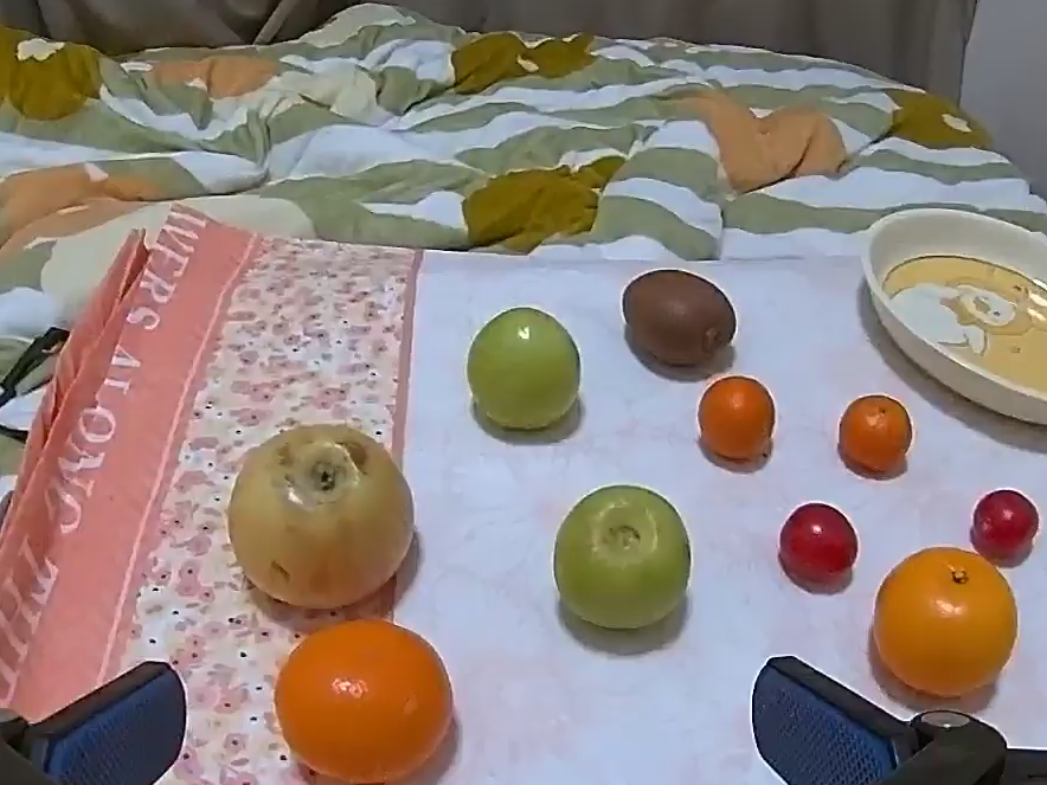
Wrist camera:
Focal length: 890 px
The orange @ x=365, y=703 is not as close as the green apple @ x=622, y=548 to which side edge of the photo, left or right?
Right.
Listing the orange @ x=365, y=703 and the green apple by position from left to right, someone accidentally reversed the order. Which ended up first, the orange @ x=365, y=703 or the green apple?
The green apple.
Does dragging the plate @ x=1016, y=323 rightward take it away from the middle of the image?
Yes.
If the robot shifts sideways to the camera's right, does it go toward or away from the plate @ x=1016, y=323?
Toward.
